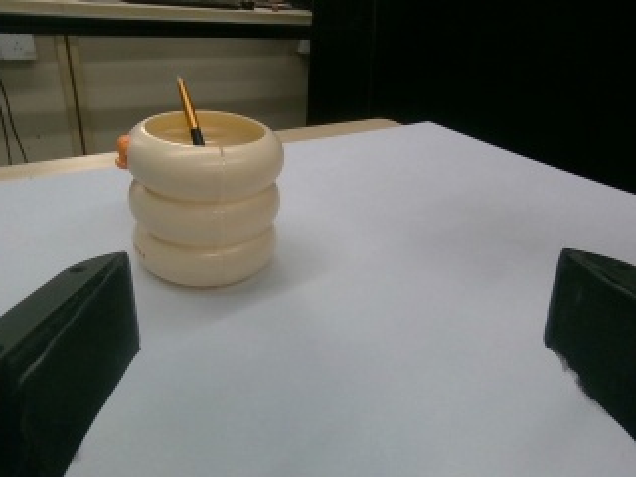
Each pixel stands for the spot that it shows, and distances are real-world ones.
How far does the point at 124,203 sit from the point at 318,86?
1217mm

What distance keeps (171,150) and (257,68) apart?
65.16 inches

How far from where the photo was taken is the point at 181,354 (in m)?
0.240

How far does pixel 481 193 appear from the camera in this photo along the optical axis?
49.6 centimetres

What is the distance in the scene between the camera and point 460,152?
2.037 ft

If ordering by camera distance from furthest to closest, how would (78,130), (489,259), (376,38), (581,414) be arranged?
(376,38)
(78,130)
(489,259)
(581,414)

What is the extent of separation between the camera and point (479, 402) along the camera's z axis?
239 millimetres

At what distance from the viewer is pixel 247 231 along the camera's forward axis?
0.921 ft

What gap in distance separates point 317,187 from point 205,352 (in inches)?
10.03

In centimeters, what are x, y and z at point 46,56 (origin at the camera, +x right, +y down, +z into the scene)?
(-81.2, -54.5, 124.4)

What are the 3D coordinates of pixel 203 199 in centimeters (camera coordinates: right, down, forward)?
(-6.8, -2.3, 25.3)

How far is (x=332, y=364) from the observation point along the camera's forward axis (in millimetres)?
249

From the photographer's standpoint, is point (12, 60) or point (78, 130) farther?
point (78, 130)

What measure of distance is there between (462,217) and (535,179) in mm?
184

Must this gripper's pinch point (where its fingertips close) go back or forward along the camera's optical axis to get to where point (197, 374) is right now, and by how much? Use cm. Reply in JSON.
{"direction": "forward", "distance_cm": 11.6}

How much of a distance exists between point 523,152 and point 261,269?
1010 millimetres

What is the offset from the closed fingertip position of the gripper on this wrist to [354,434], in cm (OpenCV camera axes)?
(1.4, 8.9, 9.8)

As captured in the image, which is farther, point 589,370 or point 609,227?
point 609,227

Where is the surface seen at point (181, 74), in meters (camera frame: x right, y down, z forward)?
(-0.500, -0.602, 1.556)

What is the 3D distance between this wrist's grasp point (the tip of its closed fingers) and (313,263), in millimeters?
223

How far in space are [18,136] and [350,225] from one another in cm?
133.2

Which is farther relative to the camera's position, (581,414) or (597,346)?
(581,414)

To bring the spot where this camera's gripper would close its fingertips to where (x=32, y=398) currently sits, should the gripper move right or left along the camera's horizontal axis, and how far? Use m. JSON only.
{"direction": "left", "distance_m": 0.042}

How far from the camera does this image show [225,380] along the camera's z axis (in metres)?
0.229

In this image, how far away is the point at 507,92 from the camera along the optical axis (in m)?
1.121

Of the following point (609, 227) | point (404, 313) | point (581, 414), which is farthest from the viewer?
point (609, 227)

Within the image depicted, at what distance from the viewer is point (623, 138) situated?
3.036ft
